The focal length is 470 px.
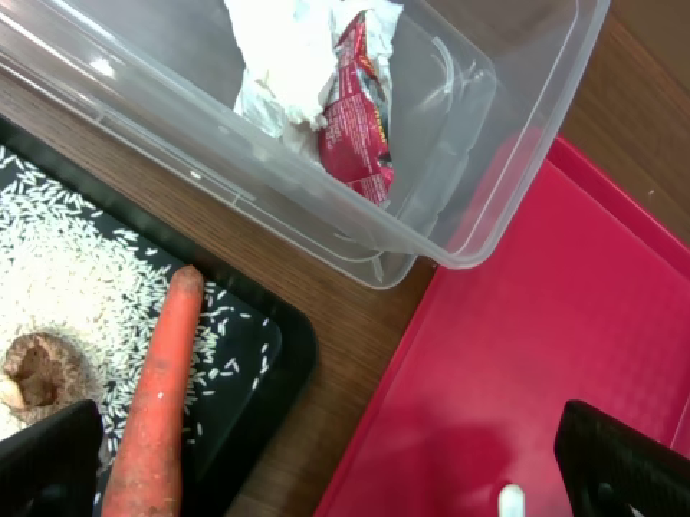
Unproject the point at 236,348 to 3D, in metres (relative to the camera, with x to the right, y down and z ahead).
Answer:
(-0.064, 0.053, 0.274)

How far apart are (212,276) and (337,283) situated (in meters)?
0.079

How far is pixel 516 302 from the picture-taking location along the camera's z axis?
34.9 cm

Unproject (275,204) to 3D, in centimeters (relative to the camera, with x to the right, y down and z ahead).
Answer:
(-4.3, -3.3, 28.3)

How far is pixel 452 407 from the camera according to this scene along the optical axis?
0.326 metres

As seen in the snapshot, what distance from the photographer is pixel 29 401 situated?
8.10 inches

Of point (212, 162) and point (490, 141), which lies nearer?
point (212, 162)

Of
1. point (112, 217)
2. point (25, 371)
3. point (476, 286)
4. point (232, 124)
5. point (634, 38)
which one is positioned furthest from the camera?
point (634, 38)

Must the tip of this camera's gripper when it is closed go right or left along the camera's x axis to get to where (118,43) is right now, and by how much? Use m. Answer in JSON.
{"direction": "left", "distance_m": 0.079}

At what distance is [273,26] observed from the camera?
0.227 m

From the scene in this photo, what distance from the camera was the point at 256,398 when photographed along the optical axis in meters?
0.275

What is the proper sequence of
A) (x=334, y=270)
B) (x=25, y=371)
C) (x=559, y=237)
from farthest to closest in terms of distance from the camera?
(x=559, y=237) → (x=334, y=270) → (x=25, y=371)

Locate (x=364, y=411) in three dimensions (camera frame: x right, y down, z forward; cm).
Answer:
(1.2, 10.0, 30.6)

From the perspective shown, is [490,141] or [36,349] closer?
[36,349]

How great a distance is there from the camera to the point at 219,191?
0.272 m

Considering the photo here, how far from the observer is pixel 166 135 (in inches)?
10.19

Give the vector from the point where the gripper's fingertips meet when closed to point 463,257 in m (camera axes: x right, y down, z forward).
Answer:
(0.057, -0.034, 0.117)

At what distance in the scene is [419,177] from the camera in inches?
12.61

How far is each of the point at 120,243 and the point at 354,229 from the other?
5.08 inches

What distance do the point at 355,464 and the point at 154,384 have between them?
0.462 feet

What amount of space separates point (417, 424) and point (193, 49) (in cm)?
27.7

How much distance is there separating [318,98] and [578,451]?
0.636ft

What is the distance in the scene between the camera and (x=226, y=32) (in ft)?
0.912

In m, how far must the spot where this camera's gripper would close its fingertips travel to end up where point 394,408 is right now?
0.228

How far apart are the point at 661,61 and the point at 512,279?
0.850ft

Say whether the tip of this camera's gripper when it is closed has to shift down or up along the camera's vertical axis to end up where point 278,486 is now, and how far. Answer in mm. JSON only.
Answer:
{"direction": "down", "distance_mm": 106}

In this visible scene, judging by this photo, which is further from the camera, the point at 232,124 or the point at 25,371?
the point at 25,371
